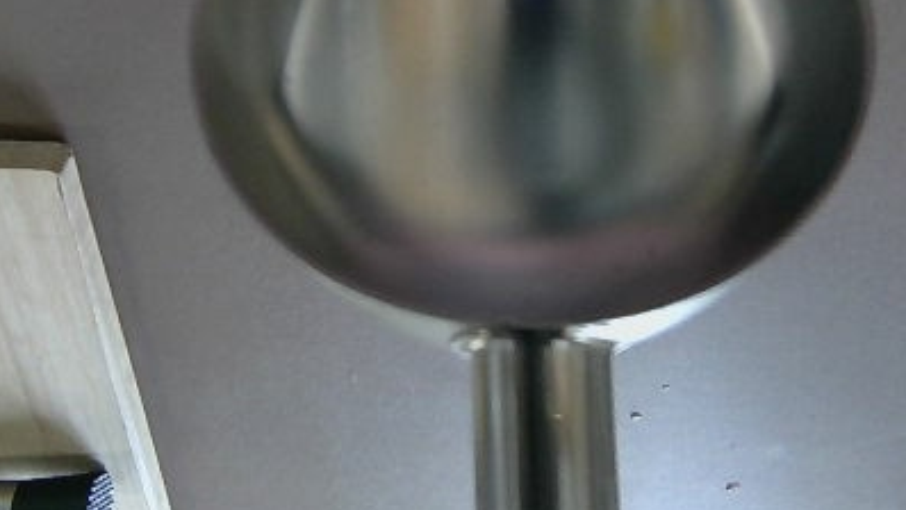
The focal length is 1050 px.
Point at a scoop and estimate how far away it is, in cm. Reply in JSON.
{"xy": [529, 48], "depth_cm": 13.3}
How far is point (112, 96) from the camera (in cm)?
35.1
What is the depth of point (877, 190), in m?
0.383
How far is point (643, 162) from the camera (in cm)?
14.0
